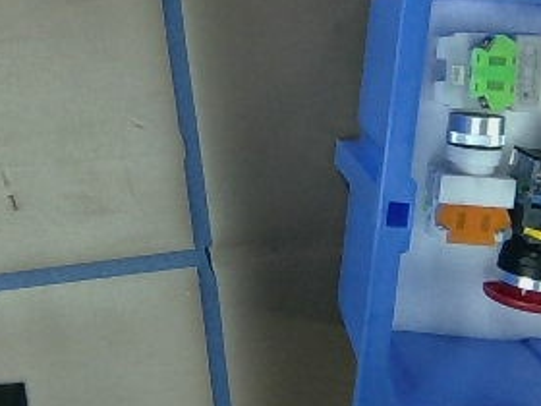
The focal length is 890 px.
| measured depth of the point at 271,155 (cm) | 49.5 |
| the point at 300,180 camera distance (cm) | 49.9 |
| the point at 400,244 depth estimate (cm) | 36.5 |
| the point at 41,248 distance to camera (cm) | 50.1 |
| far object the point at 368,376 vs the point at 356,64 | point at 356,64 |
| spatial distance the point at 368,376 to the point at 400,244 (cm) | 5.7 |
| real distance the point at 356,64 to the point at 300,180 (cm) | 7.1 |
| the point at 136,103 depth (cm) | 48.4 |
